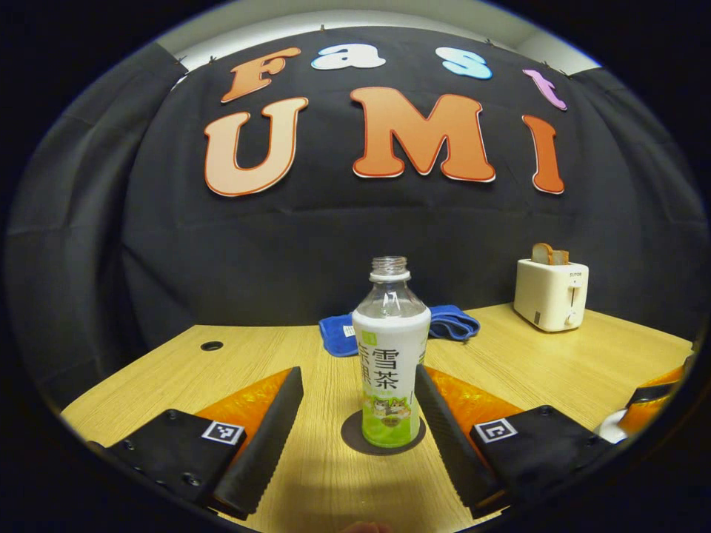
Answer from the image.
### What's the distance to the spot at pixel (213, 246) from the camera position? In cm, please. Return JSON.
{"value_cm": 47.9}

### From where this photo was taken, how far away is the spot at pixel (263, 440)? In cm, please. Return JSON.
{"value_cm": 6.4}

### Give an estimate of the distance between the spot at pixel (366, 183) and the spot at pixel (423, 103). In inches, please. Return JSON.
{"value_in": 12.1}

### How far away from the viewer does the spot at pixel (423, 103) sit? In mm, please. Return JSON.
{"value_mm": 442}

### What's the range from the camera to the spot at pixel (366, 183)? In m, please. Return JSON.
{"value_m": 0.468}

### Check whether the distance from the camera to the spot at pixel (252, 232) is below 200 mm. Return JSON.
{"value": false}

